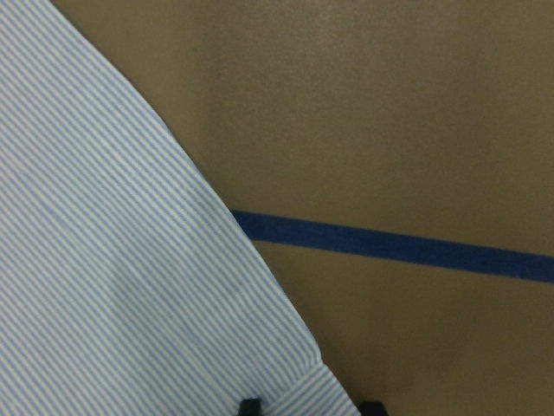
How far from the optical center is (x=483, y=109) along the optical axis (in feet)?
0.48

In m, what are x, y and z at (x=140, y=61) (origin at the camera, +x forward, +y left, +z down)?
(0.147, 0.050, -0.053)

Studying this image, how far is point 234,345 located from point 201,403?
0.02 m

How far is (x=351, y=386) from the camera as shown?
5.85 inches

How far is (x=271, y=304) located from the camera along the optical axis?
0.15 meters

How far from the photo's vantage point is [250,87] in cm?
14.7

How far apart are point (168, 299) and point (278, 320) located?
0.04 meters

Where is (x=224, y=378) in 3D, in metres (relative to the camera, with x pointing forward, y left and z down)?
(0.145, 0.019, 0.062)

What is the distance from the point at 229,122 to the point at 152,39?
4.2 cm

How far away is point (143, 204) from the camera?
0.14 m

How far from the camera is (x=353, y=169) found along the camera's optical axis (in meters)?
0.15

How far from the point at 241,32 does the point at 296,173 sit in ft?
0.18

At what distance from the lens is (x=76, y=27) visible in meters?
0.15

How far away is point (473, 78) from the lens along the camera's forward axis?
0.15 m

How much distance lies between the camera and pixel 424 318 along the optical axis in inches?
5.84

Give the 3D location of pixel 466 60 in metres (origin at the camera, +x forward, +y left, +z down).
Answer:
(0.147, -0.069, -0.054)

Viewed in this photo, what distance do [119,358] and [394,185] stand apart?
0.12m

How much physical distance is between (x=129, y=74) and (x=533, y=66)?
0.15 m
